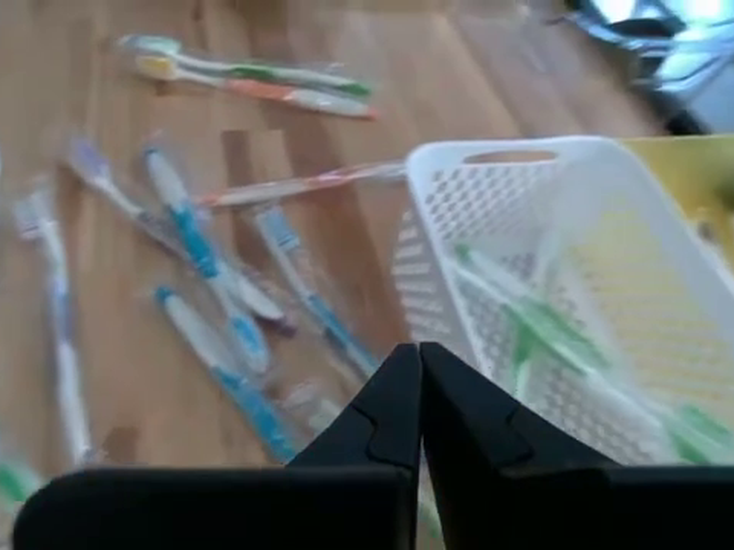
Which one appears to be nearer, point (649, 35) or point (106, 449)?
point (106, 449)

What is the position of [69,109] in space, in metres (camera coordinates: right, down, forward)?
(-0.205, -0.114, 0.343)

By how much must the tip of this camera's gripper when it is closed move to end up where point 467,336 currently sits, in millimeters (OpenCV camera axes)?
(27, 7, 89)

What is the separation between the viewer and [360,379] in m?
0.270

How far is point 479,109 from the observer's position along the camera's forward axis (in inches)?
16.87

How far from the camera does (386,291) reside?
1.003 ft

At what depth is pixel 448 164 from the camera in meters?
0.273

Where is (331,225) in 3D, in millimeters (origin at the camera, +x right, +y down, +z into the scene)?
(-23, -33, 327)

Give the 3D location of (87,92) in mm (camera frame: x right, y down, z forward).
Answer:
(-199, -130, 355)

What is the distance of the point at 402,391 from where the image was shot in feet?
0.258

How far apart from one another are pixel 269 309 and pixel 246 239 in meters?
0.054

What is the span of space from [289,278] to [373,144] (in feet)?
0.463

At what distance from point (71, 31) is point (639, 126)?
1.623 feet

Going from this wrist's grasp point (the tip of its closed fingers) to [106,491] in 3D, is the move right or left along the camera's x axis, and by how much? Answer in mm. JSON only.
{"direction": "left", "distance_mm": 31}

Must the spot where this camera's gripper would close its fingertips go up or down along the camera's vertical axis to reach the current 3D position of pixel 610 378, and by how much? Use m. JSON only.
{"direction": "down", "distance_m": 0.033}

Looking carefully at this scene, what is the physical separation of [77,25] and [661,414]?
48.2 centimetres

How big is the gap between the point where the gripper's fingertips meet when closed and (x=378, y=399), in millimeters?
35

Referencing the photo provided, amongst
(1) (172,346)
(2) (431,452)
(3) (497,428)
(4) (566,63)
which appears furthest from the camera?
(4) (566,63)

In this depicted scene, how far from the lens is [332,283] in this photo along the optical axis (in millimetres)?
301

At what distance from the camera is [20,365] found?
0.242m

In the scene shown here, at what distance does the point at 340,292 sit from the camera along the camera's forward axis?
11.77 inches

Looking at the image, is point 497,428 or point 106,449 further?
point 106,449

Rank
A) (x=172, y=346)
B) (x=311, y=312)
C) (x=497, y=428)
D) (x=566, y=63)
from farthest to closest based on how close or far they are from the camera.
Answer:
(x=566, y=63) → (x=311, y=312) → (x=172, y=346) → (x=497, y=428)

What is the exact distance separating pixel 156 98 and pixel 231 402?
241 millimetres

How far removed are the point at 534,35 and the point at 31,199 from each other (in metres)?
0.482

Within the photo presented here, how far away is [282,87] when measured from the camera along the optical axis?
0.393 metres

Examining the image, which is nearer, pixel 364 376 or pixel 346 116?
pixel 364 376
